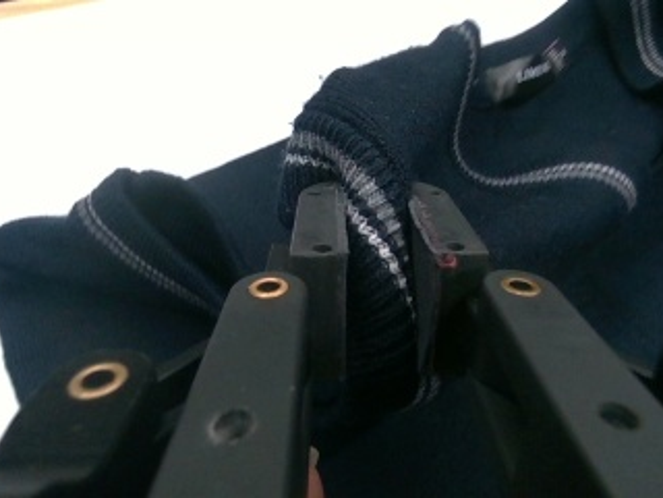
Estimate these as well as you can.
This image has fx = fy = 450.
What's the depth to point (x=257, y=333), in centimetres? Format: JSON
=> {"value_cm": 6.8}
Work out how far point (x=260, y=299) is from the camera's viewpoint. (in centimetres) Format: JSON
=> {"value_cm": 7.7}
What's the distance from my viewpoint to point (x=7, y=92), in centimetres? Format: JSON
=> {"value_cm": 30.8}
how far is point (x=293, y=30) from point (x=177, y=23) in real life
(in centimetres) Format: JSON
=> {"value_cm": 10.0}
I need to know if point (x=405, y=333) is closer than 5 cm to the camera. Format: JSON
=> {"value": false}
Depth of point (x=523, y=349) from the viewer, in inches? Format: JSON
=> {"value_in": 2.5}
